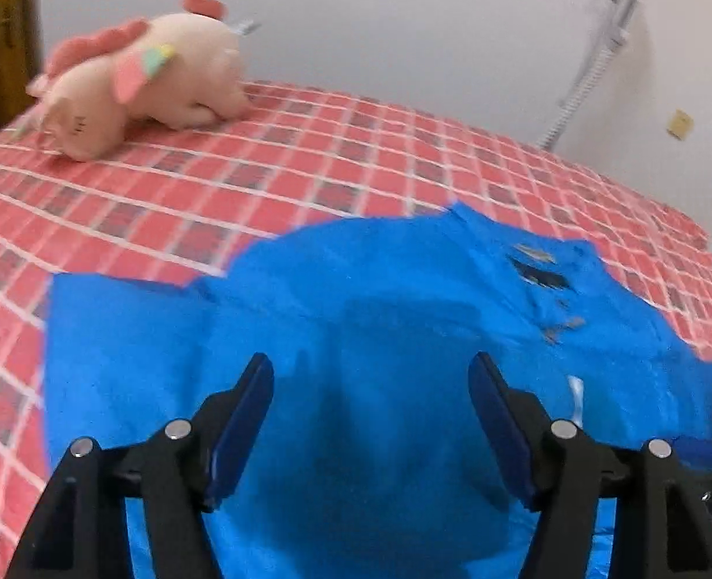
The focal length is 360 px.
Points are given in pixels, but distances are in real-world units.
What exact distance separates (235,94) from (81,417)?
0.41m

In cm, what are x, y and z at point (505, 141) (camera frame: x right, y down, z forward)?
(25.0, -24.7, 52.4)

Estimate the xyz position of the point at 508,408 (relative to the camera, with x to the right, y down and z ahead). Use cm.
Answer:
(3.9, 3.2, 8.4)

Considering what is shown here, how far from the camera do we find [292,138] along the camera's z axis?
0.40 meters

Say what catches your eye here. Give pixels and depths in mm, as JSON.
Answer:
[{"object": "metal hose", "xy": [596, 70], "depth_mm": 534}, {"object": "pink plush toy", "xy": [148, 76], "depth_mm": 282}]

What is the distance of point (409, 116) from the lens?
1.664ft

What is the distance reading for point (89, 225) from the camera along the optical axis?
0.26 m

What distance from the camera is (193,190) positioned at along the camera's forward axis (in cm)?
31.1

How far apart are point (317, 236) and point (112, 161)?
0.28m

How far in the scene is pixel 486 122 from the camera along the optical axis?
83.9 centimetres

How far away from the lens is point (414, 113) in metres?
0.52

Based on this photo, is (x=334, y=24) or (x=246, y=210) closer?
(x=246, y=210)

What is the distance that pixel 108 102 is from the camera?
0.28 m

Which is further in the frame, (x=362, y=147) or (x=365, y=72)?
(x=365, y=72)

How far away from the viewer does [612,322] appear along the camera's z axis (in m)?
0.28

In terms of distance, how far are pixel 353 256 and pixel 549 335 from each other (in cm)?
17.1

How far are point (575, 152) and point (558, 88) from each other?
22.6 centimetres

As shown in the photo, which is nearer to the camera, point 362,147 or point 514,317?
point 514,317
